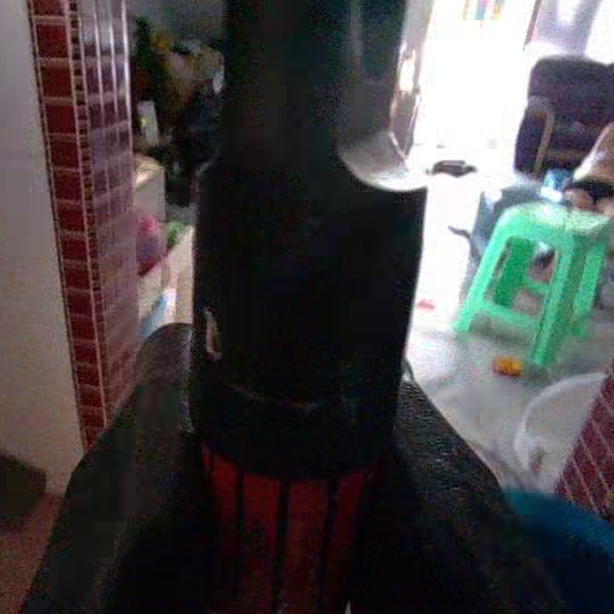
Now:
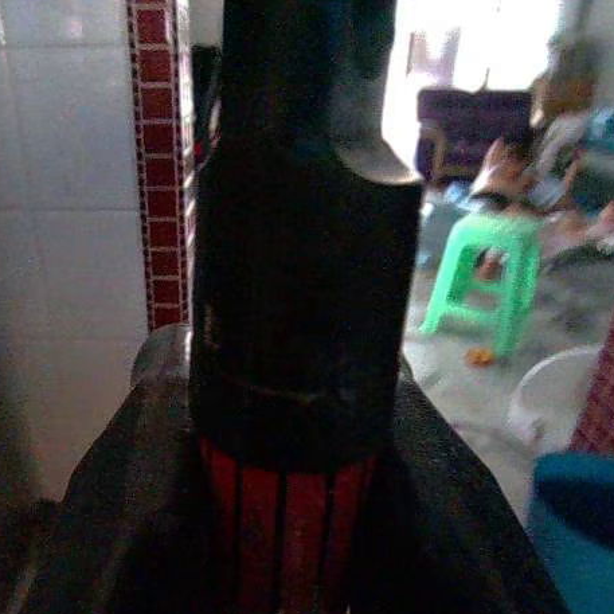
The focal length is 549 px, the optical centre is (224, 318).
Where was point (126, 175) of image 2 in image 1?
[29, 120]
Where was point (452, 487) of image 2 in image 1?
on the gripper
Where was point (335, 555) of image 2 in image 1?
on the gripper
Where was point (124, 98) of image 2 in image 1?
[18, 31]
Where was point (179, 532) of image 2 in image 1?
on the gripper
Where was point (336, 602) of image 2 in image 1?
on the gripper
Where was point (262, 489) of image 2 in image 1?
on the gripper
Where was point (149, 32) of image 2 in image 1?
out of view
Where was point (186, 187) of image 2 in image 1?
[93, 138]
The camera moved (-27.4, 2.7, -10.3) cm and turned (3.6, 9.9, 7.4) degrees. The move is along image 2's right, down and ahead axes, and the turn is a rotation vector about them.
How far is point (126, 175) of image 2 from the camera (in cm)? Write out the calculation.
In image 1: (29, 120)
Lens distortion: small
With the camera's turn undone = (29, 120) rotated by (-3.6, -9.9, -7.4) degrees = (-105, 178)
Shift in x = -105 − 126 = -231 px
Pixels from centre = -105 − 224 = -329 px
Depth = (focal length × move right − pixels from centre × move ahead) / shift = (549 × (-27.4) − (-329) × (-10.3)) / (-231) = (-15042.6 − 3388.7) / (-231) = -18431.3 / (-231) = 79.8 cm
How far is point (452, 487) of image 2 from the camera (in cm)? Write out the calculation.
In image 1: it moves with the camera, so can't triangulate
Depth ≈ 5.8 cm
